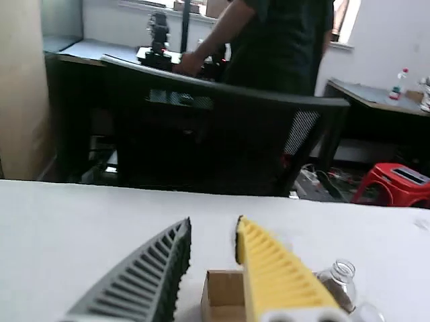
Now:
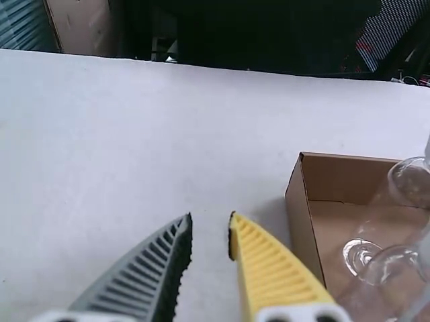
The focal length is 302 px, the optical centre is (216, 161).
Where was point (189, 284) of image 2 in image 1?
out of view
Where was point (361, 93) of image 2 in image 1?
[261, 204]
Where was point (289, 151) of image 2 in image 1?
[205, 262]
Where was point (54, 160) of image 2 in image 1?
out of view
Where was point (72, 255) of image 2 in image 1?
out of view
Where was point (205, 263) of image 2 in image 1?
out of view
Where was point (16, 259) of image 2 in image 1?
out of view
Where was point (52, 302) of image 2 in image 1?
out of view
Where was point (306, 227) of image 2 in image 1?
out of view
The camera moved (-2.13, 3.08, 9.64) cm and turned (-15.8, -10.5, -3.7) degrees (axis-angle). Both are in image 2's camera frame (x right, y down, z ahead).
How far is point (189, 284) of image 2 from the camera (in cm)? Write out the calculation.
In image 1: out of view, so can't triangulate
Estimated depth: about 21.1 cm
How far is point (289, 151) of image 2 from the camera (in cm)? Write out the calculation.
In image 1: (205, 262)
Lens distortion: small
With the camera's turn undone = (205, 262) rotated by (15.8, 10.5, 3.7) degrees = (257, 176)
Disparity in x = 257 - 289 = -32 px
Pixels from centre = 257 - 216 = 41 px
Depth = (focal length * move right - pixels from centre * move ahead) / disparity = (302 * (-2.13) - 41 * 9.64) / (-32) = (-643.26 - 395.24) / (-32) = -1038.5 / (-32) = 32.5 cm
